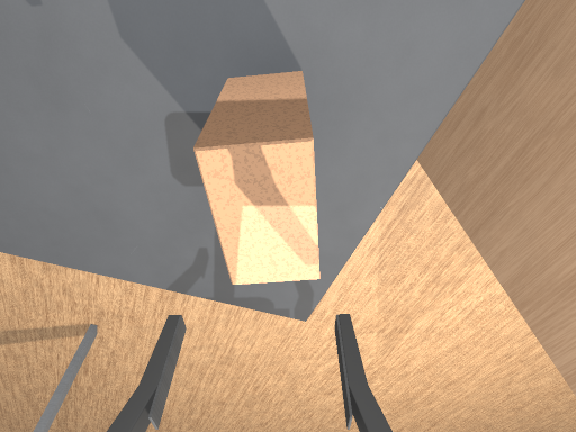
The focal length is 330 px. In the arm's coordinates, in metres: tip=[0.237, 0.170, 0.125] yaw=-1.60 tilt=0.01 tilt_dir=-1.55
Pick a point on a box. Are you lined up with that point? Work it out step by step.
Box: pixel (262, 178)
Spot straight below the gripper: (269, 186)
Error right in the picture ≈ 0.003 m
Error up in the picture ≈ 0.057 m
Picture right, in the arm's axes = (cos(yaw), sin(yaw)) = (cos(-1.60), sin(-1.60)) = (-0.029, -1.000)
Picture up, in the arm's axes = (-sin(yaw), cos(yaw)) = (1.000, -0.029)
Move = error right × picture right + error up × picture up = 0.003 × (-0.029, -1.000) + 0.057 × (1.000, -0.029) = (0.057, -0.005) m
Goal = tip + move = (0.237, 0.170) + (0.057, -0.005) = (0.294, 0.165) m
Distance to move = √(0.057² + (-0.005)²) = 0.057 m
Lined up (within 0.02 m)? 0.057 ≥ 0.02, so no
